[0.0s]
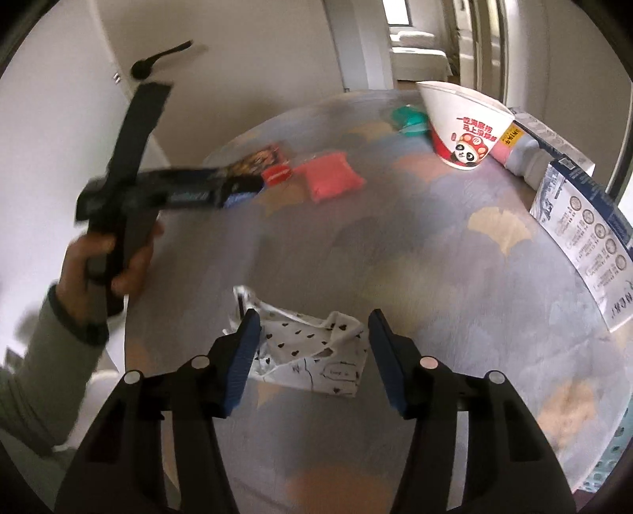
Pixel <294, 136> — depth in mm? 304 millimeters
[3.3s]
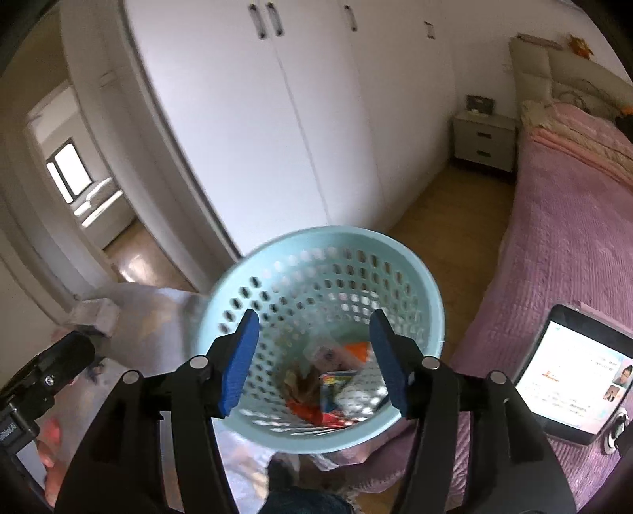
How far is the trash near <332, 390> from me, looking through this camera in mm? 310 millimeters
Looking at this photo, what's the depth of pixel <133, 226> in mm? 2836 millimeters
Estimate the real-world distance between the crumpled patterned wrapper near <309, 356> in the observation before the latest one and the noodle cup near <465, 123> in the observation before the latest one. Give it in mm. 223 millimeters
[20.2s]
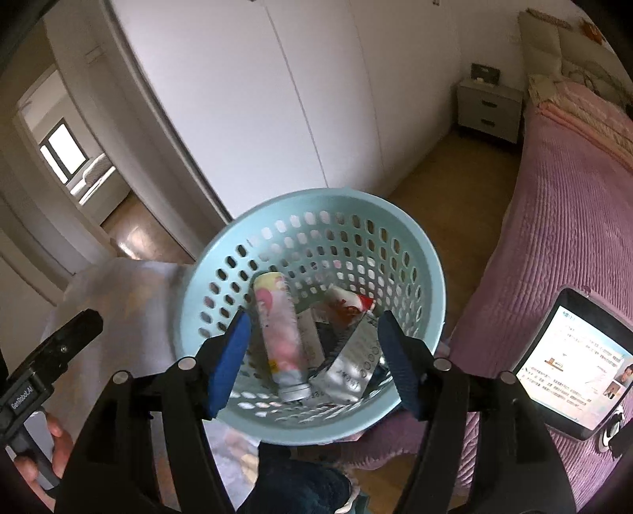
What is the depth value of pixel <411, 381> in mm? 73 millimeters
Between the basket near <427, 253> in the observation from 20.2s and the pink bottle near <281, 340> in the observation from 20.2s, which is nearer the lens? The basket
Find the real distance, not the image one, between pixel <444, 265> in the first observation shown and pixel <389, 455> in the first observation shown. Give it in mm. 122 millimeters
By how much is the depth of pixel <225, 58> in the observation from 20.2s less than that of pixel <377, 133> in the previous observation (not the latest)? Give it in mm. 534 millimeters
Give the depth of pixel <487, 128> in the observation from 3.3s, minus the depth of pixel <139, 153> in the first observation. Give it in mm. 1061 millimeters
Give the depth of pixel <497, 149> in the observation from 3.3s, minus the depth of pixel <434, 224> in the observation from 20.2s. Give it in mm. 175 millimeters
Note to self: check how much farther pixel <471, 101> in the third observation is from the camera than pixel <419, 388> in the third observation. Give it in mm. 1095 millimeters
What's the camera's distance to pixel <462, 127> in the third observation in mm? 1445 millimeters
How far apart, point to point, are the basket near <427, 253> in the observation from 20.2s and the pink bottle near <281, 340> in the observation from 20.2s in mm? 192 millimeters
